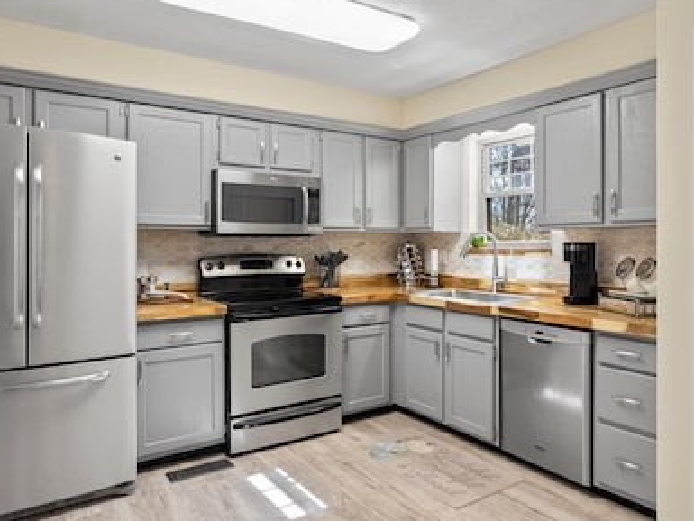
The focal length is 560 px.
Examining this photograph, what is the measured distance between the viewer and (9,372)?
9.08 ft

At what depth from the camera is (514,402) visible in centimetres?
318

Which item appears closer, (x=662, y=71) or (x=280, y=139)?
(x=662, y=71)

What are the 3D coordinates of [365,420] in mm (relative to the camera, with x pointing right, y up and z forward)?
(146, -1149, 4081)

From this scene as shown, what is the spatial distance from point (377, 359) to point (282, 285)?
0.89 meters

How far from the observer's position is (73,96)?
3.34 m

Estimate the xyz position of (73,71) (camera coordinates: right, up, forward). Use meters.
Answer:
(-1.54, 1.08, 3.36)

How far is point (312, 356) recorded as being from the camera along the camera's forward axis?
3.79 m

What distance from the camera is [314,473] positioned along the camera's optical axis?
321 centimetres

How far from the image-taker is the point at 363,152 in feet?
14.4

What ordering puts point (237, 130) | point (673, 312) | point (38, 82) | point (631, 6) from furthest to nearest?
point (237, 130), point (38, 82), point (631, 6), point (673, 312)

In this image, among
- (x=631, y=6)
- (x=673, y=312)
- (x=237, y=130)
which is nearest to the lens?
(x=673, y=312)

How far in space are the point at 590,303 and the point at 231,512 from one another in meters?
2.22

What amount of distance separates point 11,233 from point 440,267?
305 cm

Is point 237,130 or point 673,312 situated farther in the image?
point 237,130

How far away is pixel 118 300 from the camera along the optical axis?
300cm

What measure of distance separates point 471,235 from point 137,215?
2431mm

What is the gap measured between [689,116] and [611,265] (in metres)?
1.29

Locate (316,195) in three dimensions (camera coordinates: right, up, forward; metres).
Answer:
(-0.21, 0.47, 4.11)

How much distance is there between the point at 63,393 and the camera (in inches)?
113

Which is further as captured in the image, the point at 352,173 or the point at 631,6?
the point at 352,173

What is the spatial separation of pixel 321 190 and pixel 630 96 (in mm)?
2183

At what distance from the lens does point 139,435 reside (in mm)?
3282
